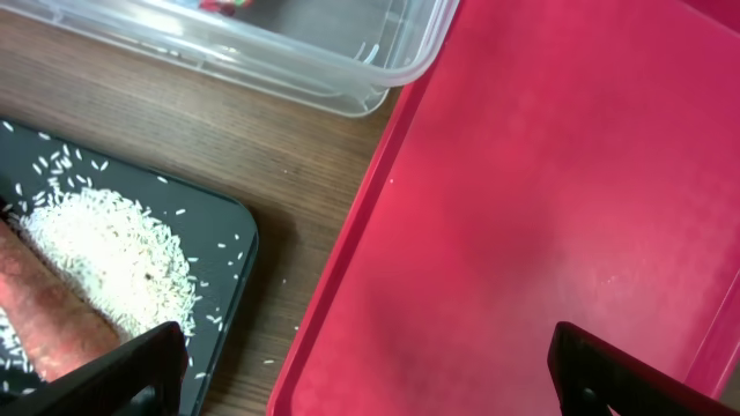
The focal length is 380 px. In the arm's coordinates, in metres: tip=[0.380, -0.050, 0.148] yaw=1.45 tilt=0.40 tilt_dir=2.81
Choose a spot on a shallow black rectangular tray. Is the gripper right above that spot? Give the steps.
Shallow black rectangular tray: at (220, 231)
Where the gripper would land: (348, 247)
Gap right in the image ~ -0.082 m
Gap up in the image ~ 0.008 m
Image right, in the arm's axes = (cos(yaw), sin(yaw)) = (cos(1.45), sin(1.45)) = (0.121, 0.993)
Image up, in the arm's axes = (-sin(yaw), cos(yaw)) = (-0.993, 0.121)
Move = gap right * image right + gap up * image up = -0.082 * (0.121, 0.993) + 0.008 * (-0.993, 0.121) = (-0.018, -0.080) m
New position = tip + move = (0.380, -0.050) + (-0.018, -0.080) = (0.362, -0.130) m
Distance to move = sqrt((-0.018)**2 + (-0.080)**2) = 0.082 m
Lined up (within 0.02 m)? 0.082 >= 0.02, so no
